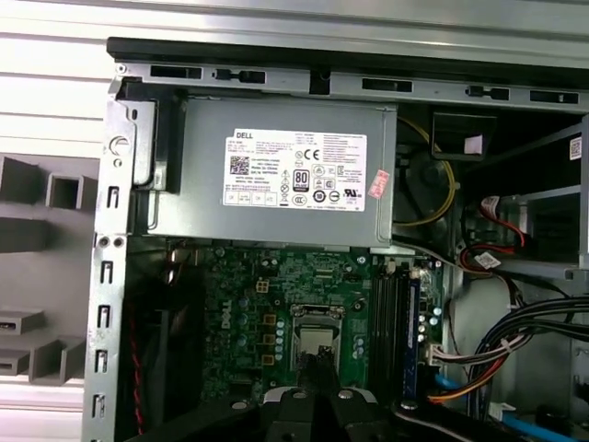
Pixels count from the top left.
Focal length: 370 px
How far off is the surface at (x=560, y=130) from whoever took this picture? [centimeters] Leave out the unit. 21.9
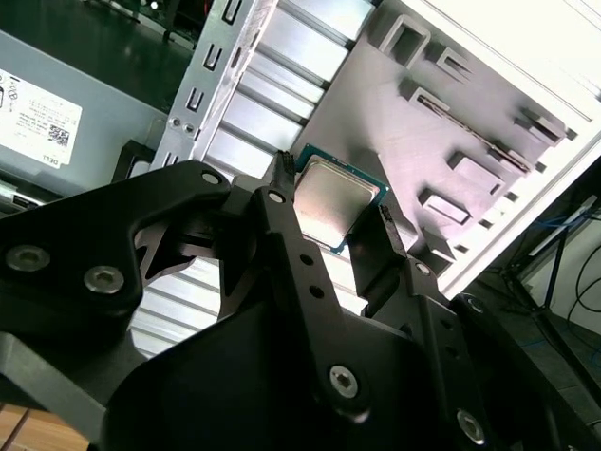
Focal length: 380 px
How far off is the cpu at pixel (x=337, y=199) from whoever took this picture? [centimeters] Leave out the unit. 14.6
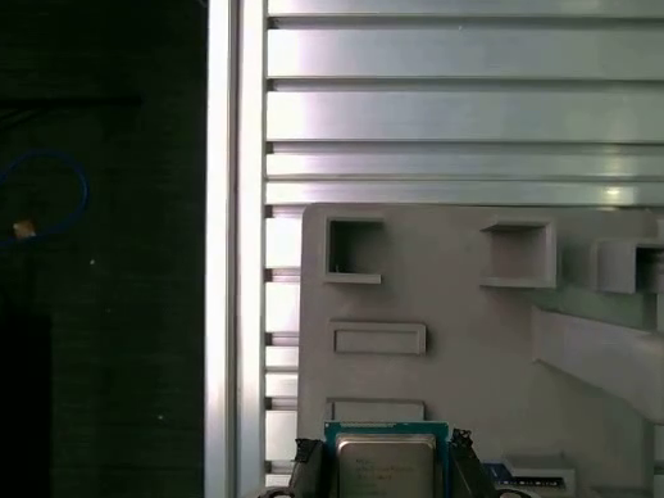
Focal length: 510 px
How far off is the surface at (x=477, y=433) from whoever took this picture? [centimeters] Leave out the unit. 30.1
